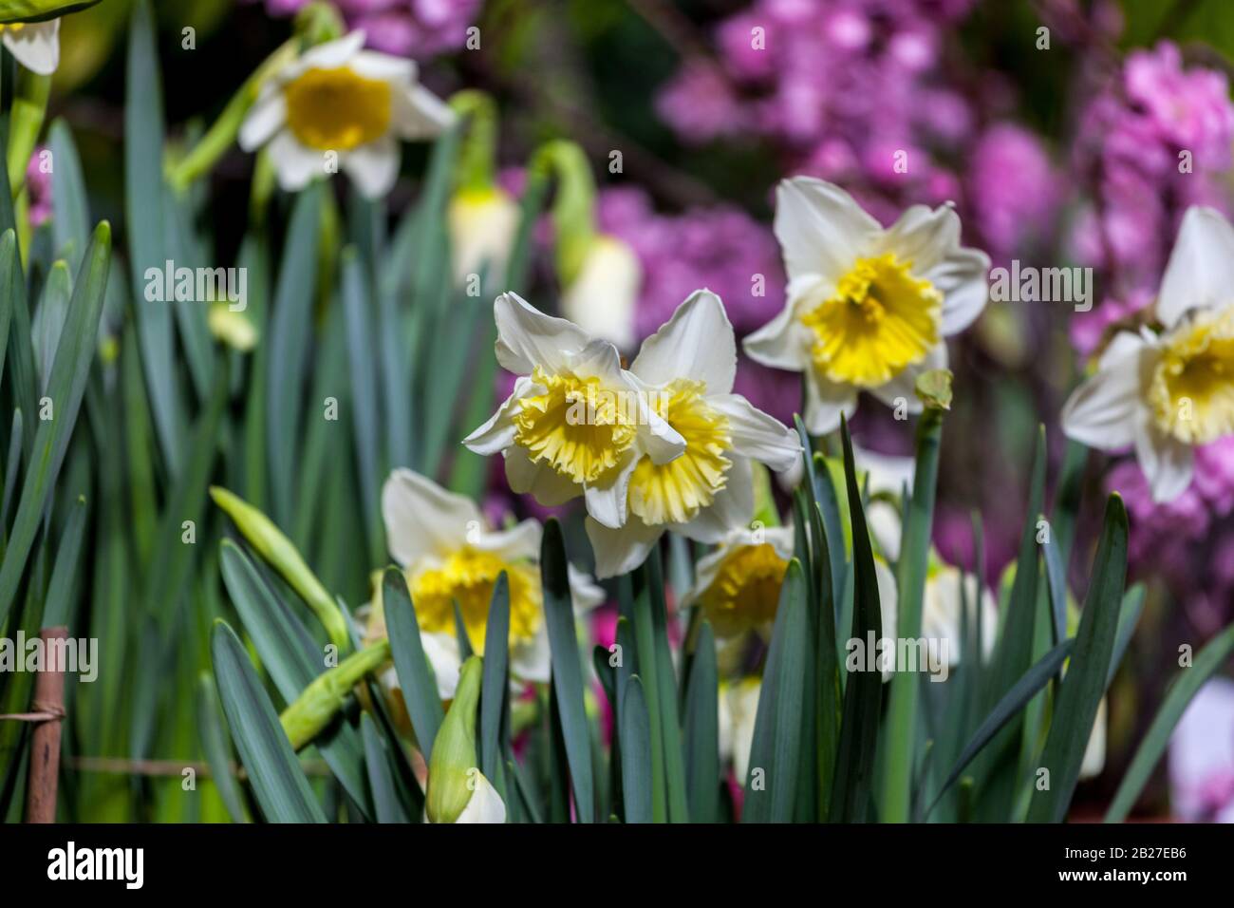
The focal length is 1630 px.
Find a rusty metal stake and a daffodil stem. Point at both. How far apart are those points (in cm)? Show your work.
Rusty metal stake: at (46, 730), depth: about 54.4 cm
Daffodil stem: at (911, 617), depth: about 56.0 cm
Offset in the image plane: about 29.5 cm
Depth offset = 56.0 - 54.4 = 1.6 cm
Total distance = sqrt(offset in the image plane^2 + depth offset^2) = sqrt(29.5^2 + 1.6^2) = 29.5 cm
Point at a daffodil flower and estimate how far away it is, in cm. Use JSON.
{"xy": [707, 436], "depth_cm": 51.1}
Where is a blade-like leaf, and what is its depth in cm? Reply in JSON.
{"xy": [1085, 672], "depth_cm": 52.8}
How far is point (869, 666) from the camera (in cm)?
51.4
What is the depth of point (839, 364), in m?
0.57
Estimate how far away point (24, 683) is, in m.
0.55
